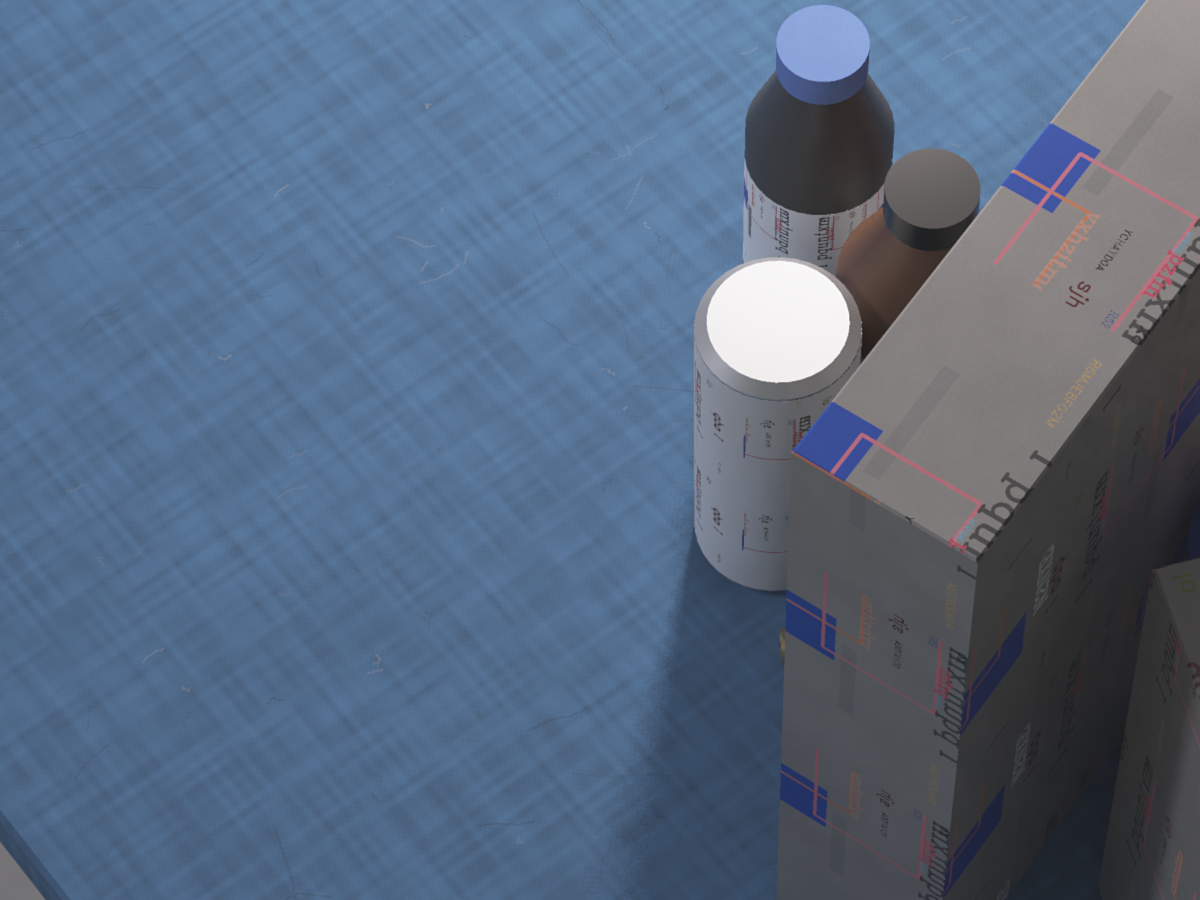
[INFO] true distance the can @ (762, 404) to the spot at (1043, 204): 0.19 metres
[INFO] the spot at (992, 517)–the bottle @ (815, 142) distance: 0.29 metres
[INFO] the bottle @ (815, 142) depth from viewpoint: 1.54 metres
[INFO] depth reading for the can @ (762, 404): 1.49 metres
